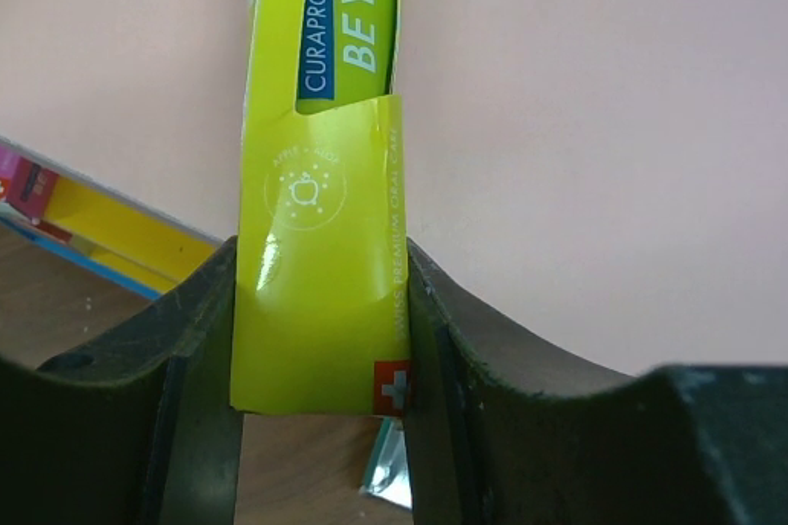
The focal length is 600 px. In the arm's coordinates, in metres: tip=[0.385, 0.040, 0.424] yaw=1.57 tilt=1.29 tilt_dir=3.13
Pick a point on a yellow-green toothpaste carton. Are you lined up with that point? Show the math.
Yellow-green toothpaste carton: pixel (324, 107)
Where the gripper would land if it went straight down: (322, 249)
Error right in the image ≈ -0.002 m
Error up in the image ≈ 0.018 m
Image right, in the arm's axes = (cos(yaw), sin(yaw)) = (cos(1.57), sin(1.57)) = (0.001, 1.000)
Image up, in the arm's axes = (-sin(yaw), cos(yaw)) = (-1.000, 0.001)
Move = error right × image right + error up × image up = -0.002 × (0.001, 1.000) + 0.018 × (-1.000, 0.001) = (-0.018, -0.002) m
Target = tip + move = (0.385, 0.040) + (-0.018, -0.002) = (0.367, 0.038) m
Length of the move = √((-0.018)² + (-0.002)²) = 0.018 m
Lined up (within 0.02 m)? 0.018 < 0.02, so yes
